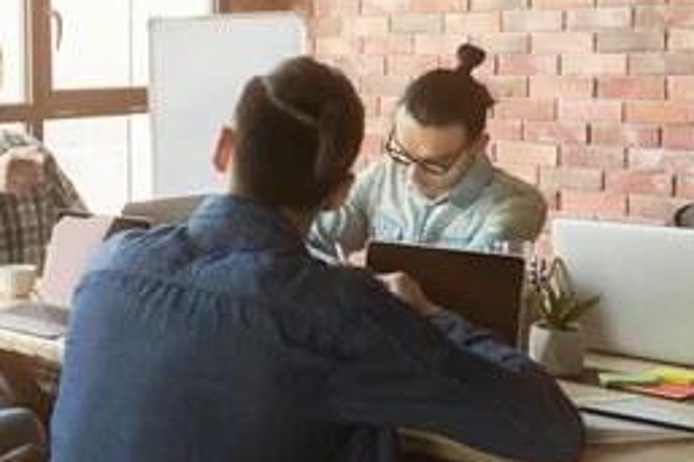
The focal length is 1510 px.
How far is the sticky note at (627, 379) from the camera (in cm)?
249.3
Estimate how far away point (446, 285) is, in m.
2.58
